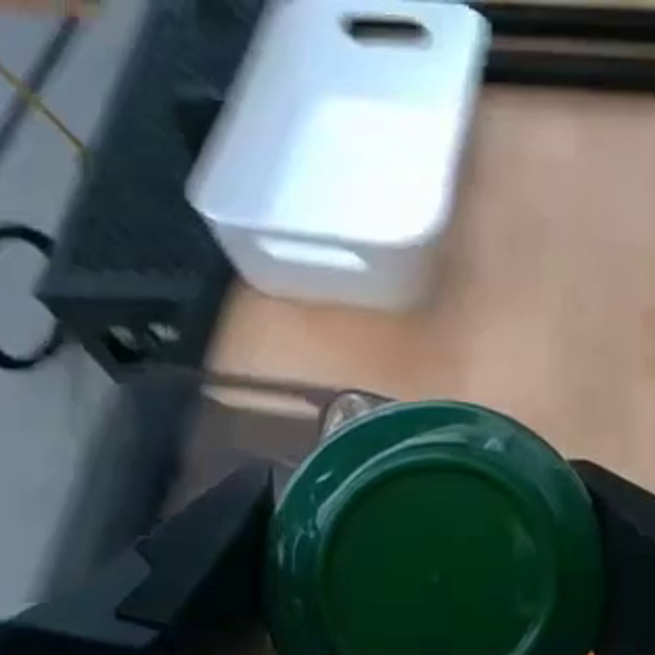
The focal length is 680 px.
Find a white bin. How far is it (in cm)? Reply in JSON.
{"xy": [325, 170], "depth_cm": 47.5}
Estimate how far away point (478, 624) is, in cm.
8.0
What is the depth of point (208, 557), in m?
0.071
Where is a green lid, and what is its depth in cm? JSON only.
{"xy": [432, 584], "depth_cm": 8.0}
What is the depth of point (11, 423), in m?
1.366
